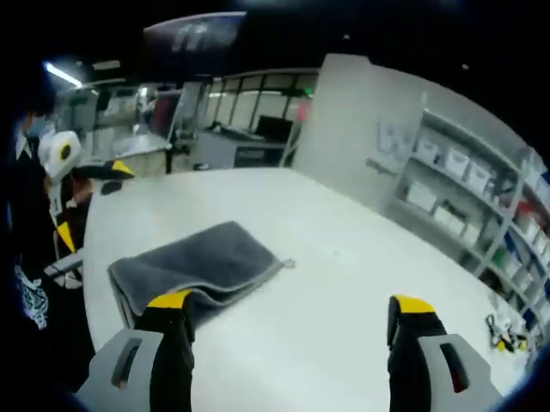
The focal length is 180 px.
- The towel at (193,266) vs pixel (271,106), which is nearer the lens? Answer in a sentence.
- Depth-wise, of the towel at (193,266) and pixel (271,106), the nearer is the towel at (193,266).
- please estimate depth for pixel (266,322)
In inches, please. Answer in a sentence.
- Pixel (266,322) appears at a camera distance of 10.5 inches.
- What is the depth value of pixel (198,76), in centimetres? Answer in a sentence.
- Pixel (198,76) is at a depth of 50.6 centimetres.
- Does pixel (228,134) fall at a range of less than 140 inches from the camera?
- Yes
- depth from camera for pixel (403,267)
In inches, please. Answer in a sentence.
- The depth of pixel (403,267) is 20.3 inches.
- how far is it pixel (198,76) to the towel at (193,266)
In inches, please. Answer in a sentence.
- The straight-line distance between pixel (198,76) and the towel at (193,266) is 27.8 inches.
